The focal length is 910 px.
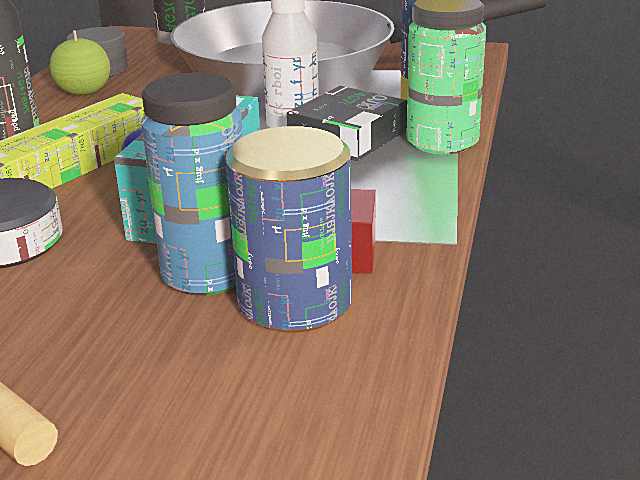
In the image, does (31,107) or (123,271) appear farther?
(31,107)

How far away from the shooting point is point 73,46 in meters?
0.920

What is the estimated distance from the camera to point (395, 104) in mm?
816

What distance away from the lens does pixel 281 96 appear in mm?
831

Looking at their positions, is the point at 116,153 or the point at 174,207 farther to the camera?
the point at 116,153

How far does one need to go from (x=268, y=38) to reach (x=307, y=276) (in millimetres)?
340

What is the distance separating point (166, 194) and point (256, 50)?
1.715ft

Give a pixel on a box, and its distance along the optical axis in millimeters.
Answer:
[354, 118], 789 millimeters

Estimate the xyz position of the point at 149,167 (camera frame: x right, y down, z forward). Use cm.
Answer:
(-10.6, -4.5, 57.0)

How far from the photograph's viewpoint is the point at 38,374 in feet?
1.754

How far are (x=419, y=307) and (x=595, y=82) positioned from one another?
294.1 cm

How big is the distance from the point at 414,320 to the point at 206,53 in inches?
22.07

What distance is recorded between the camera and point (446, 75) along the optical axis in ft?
2.465

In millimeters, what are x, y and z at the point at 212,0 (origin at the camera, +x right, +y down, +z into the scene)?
(-230, -512, 1949)

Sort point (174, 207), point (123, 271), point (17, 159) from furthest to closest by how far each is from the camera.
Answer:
point (17, 159)
point (123, 271)
point (174, 207)

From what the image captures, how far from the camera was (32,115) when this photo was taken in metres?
0.784

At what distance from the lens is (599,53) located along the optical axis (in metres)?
3.595

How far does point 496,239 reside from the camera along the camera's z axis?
231.4cm
